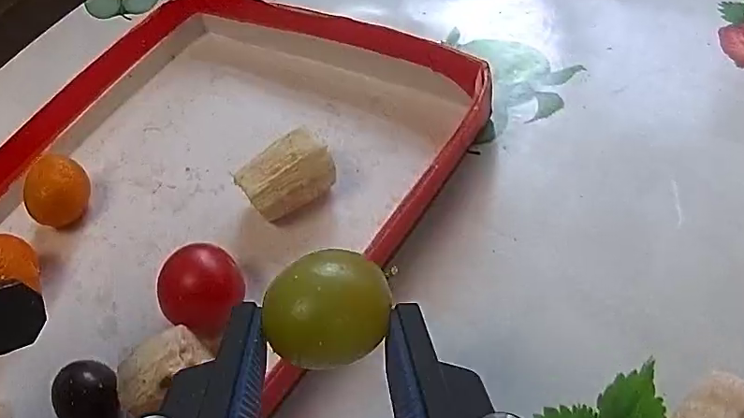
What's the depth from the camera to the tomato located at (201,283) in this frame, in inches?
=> 8
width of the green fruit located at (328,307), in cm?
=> 3
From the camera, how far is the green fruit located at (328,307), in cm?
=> 11
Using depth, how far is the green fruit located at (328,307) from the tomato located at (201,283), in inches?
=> 4
